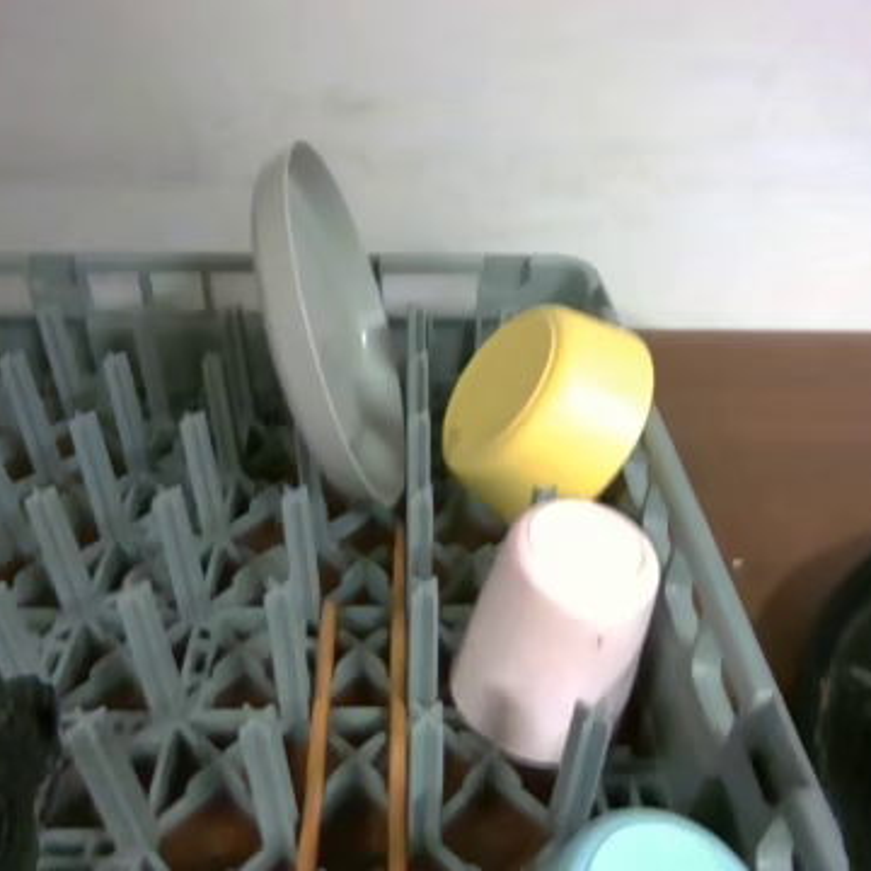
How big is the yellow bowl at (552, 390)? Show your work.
Actual size ≈ 10.4 cm
Opposite edges: (482, 499), (612, 324)
Size in pixels = sqrt((612 - 482)^2 + (499 - 324)^2) = 218 px
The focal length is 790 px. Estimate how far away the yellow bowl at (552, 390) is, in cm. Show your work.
Depth = focal length * actual size / size in pixels = 790 * 10.4 / 218 = 37.7 cm
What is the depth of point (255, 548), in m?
0.413
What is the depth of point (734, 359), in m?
0.597
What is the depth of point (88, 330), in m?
0.509
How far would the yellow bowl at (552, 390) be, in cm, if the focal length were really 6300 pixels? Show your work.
Depth = focal length * actual size / size in pixels = 6300 * 10.4 / 218 = 300.6 cm
